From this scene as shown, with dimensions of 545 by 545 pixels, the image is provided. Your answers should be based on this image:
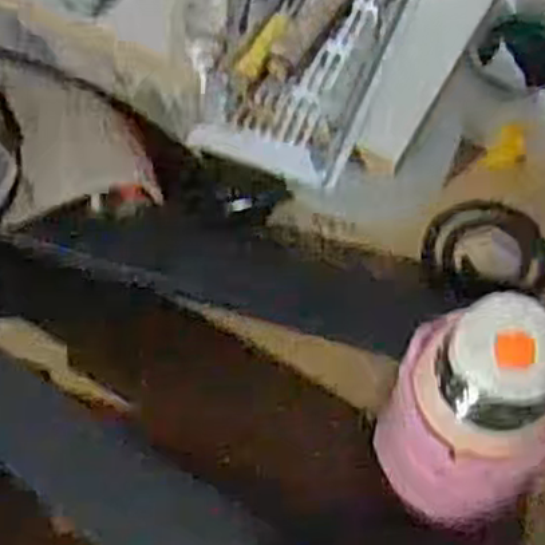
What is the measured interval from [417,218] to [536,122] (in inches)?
4.85

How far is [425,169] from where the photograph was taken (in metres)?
0.705

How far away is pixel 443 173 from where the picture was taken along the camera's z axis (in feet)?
2.325

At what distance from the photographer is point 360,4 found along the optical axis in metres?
0.521

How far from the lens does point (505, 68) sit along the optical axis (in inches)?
27.93

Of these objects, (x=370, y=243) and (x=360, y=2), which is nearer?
(x=360, y=2)

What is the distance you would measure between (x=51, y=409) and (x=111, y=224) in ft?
0.414

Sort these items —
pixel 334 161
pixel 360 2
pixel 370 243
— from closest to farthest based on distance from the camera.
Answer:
pixel 334 161 < pixel 360 2 < pixel 370 243

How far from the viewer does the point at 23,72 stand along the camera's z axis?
2.062ft

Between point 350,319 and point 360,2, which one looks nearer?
point 360,2

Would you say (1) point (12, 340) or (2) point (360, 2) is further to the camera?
(1) point (12, 340)

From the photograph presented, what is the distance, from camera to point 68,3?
51.3 cm

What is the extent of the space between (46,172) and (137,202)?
6.4 centimetres

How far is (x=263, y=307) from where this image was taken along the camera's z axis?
0.635m

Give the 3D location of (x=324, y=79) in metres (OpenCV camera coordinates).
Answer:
(0.028, -0.103, 0.493)

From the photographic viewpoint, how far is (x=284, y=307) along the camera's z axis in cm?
63.3

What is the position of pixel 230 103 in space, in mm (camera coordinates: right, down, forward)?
(-22, -89, 488)

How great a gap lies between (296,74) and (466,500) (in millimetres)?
240

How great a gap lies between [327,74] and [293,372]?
0.215 metres

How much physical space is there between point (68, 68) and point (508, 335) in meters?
0.361

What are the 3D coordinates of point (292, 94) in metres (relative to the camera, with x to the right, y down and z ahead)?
(0.011, -0.094, 0.489)

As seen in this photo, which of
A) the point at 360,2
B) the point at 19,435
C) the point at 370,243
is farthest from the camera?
the point at 370,243

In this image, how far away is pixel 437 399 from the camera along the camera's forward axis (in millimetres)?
481
